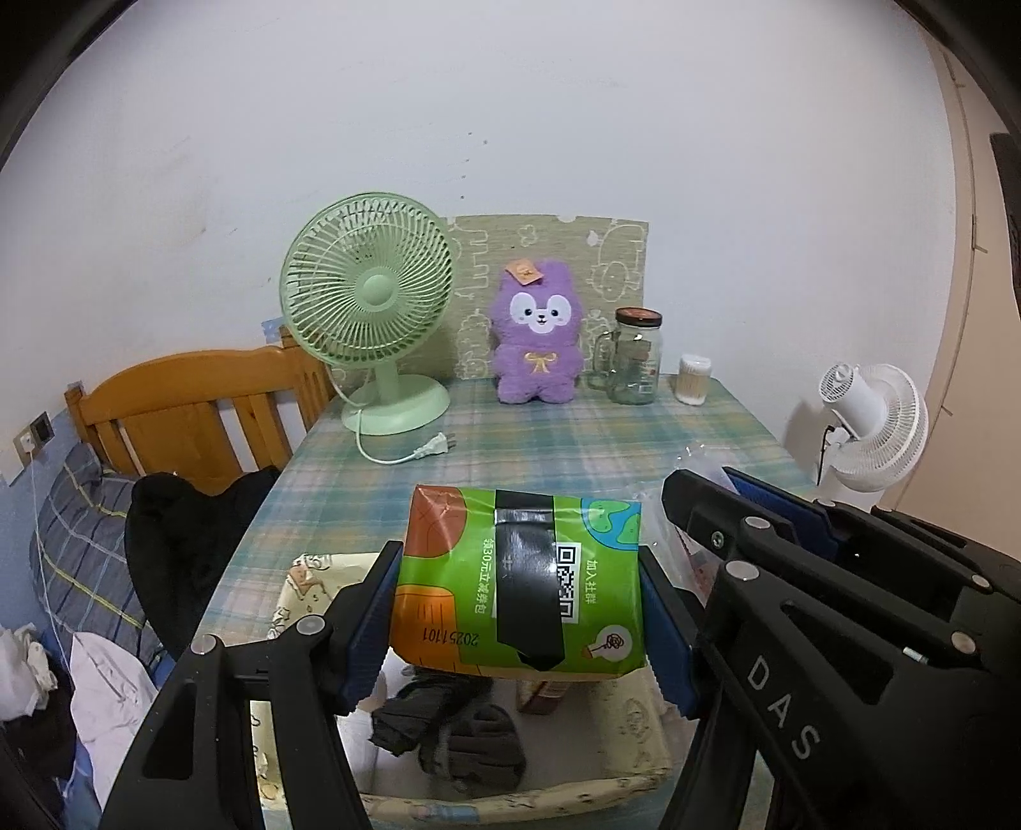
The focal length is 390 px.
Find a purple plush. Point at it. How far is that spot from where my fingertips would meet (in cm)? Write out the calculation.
Where the fingertips would meet: pixel (513, 548), depth ≈ 13.1 cm
Purple plush: pixel (536, 321), depth ≈ 54.9 cm
Ahead = object depth - fingertip depth = 54.9 - 13.1 = 41.8 cm
Right of the fingertips ≈ 3.3 cm
Down from the fingertips ≈ -21.5 cm
Distance = √(ahead² + right² + down²) = √(41.8² + 3.3² + (-21.5)²) = 47.1 cm
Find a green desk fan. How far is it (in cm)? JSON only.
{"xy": [367, 278], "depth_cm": 38.2}
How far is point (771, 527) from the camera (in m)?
0.08
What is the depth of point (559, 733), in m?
0.20
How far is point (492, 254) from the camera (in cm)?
57.1
